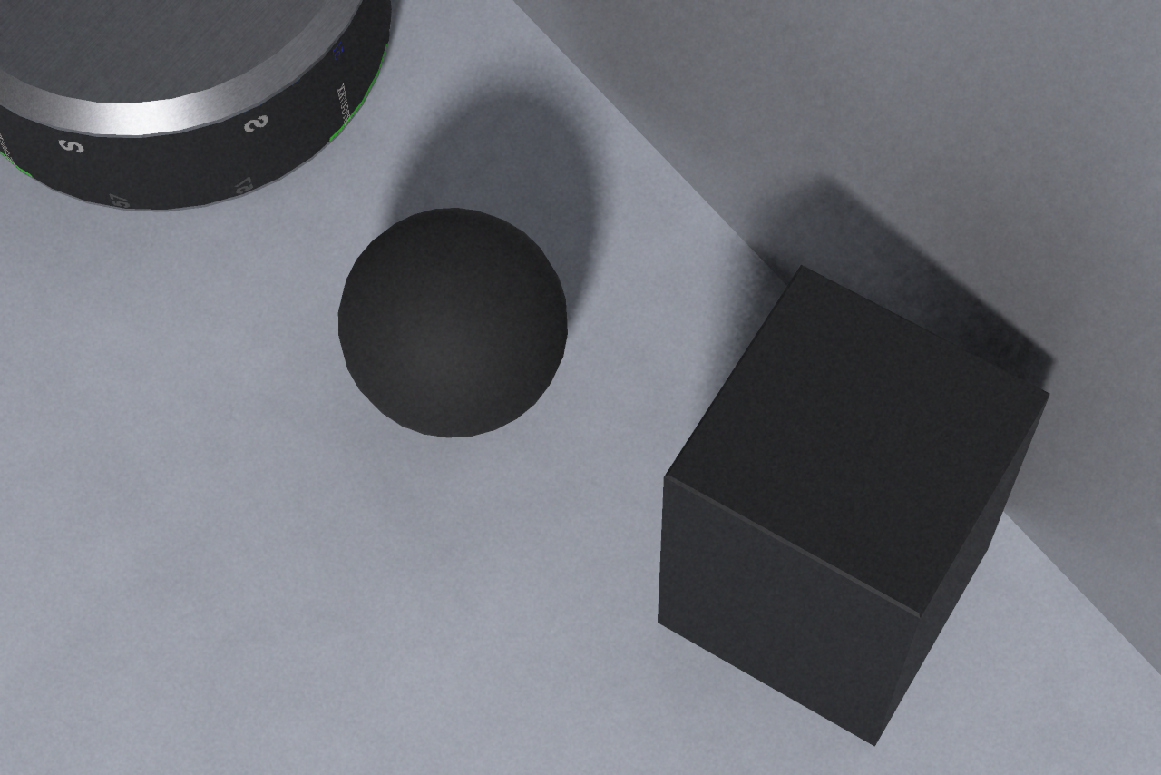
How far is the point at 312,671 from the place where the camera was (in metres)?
0.387

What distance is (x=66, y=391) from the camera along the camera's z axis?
0.410 m

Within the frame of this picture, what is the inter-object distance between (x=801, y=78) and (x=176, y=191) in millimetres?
123

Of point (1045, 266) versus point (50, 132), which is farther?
point (50, 132)

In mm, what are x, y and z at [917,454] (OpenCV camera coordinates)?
(49, 10, 332)

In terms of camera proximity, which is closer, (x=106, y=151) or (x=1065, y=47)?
(x=1065, y=47)

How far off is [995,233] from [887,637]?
62 mm

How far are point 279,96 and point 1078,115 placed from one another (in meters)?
0.160

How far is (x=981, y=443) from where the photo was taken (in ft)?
1.090

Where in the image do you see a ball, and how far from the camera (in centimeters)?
[453,322], 37.2 centimeters

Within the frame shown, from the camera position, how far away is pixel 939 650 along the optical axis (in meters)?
0.386

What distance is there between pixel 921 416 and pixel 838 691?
0.183 ft

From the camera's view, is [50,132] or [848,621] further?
[50,132]

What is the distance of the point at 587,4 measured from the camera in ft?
1.361

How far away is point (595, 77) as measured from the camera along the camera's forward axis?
43.4 cm

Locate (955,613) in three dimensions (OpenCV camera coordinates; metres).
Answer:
(0.065, 0.039, 0.389)

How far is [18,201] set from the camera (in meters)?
0.427

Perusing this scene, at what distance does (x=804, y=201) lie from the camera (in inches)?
15.24
